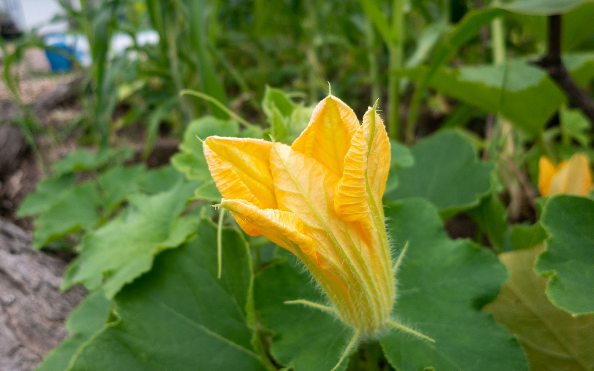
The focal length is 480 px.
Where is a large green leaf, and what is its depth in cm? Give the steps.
Location: (132, 240)
Endpoints: (62, 287), (195, 186)
Apparent size = √((195 − 62)² + (287 − 186)²) = 167 px
Actual size ≈ 10.5 cm
Depth = focal length × actual size ÷ apparent size = 480 × 10.5 ÷ 167 = 30.2 cm
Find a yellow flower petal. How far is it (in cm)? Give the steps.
Location: (332, 230)
Endpoints: (276, 143), (388, 312)
Apparent size = √((388 − 276)² + (312 − 143)²) = 203 px
Actual size ≈ 8.9 cm
Depth = focal length × actual size ÷ apparent size = 480 × 8.9 ÷ 203 = 21.0 cm
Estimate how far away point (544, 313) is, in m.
0.268
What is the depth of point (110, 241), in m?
0.307
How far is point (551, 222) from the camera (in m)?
0.249
